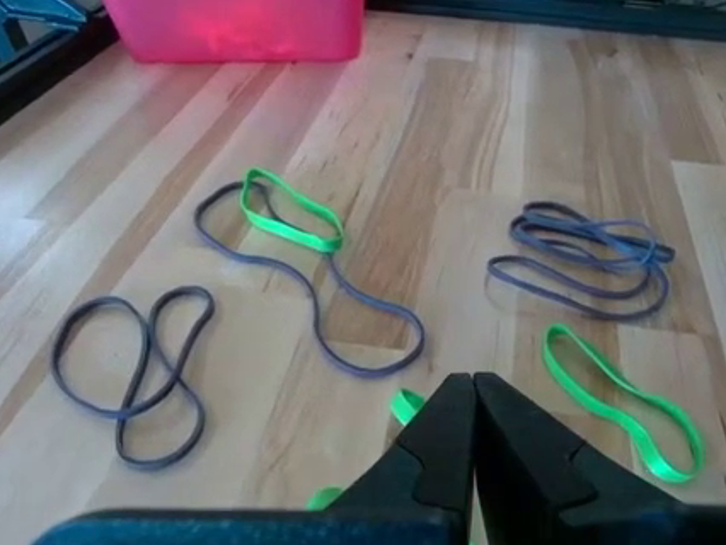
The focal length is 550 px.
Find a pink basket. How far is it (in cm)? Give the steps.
Position in the image: (181, 28)
Endpoints: (118, 28), (362, 28)
Apparent size = 362 - 118 = 244 px
Real size ≈ 16.7 cm
Distance from the camera = focal length × real size / apparent size = 550 × 16.7 / 244 = 37.6 cm
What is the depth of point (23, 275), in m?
0.247
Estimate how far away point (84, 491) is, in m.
0.179
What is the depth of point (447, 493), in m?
0.061
